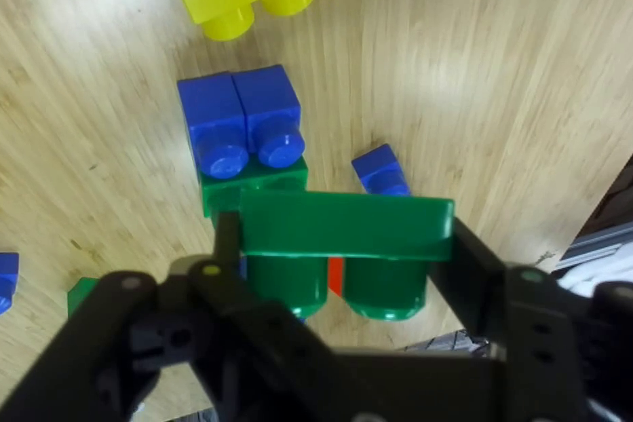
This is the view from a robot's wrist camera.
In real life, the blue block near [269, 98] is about 0.061 m long.
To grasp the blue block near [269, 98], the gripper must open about 0.030 m.
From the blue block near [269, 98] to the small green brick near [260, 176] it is 0.044 m.
